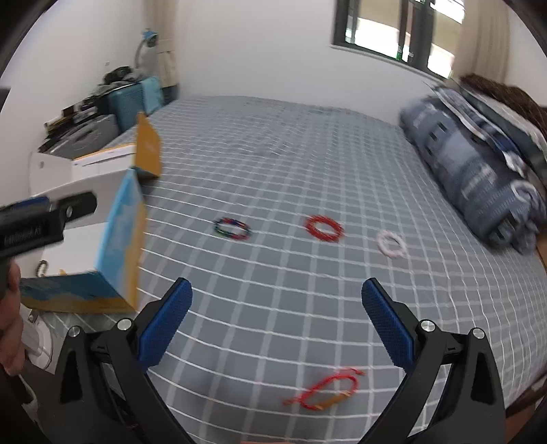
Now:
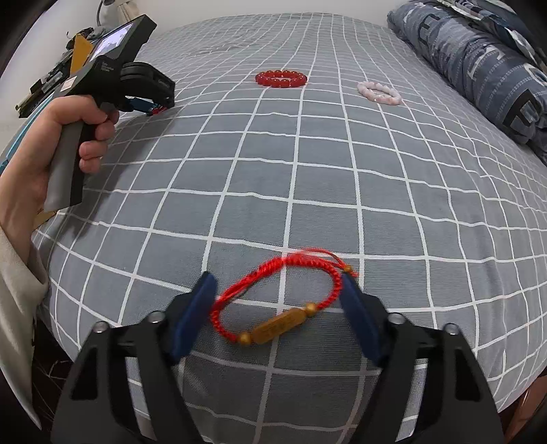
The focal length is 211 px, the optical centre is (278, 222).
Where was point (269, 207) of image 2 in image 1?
[328, 347]
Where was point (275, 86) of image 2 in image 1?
[320, 239]
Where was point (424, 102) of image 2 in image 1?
[421, 243]
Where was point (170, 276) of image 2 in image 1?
[281, 384]
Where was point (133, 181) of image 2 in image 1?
[233, 317]
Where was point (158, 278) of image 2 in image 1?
[274, 385]
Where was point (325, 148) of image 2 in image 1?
[356, 307]
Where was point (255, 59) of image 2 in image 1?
[296, 185]
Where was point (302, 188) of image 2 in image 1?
[344, 336]
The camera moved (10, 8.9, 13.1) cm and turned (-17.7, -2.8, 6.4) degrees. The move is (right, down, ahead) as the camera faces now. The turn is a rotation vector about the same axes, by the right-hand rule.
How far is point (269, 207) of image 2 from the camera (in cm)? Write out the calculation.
Same point in image 1: (328, 347)
Lens distortion: too large to triangulate
Depth: about 14.4 cm
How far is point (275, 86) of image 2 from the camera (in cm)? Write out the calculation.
Same point in image 1: (320, 239)
Lens distortion: too large to triangulate
Depth: about 24.8 cm
